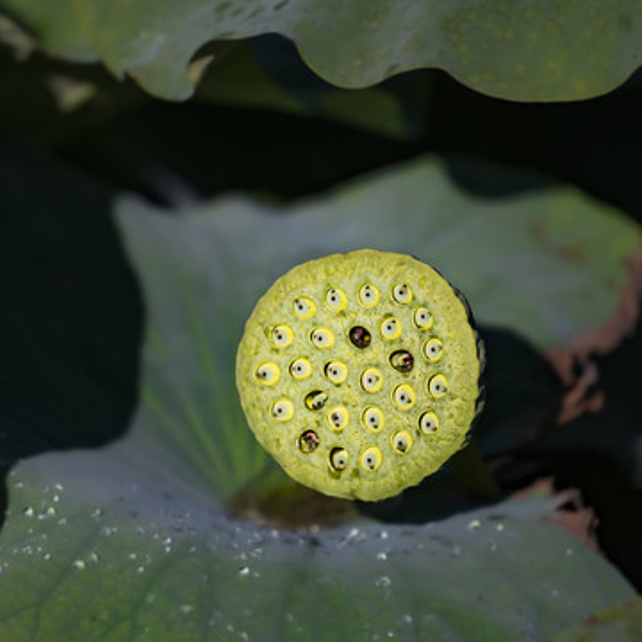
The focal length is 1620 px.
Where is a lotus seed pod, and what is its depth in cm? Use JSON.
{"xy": [361, 373], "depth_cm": 61.4}
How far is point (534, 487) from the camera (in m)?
0.738
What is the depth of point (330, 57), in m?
0.665
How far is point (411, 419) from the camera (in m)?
0.611
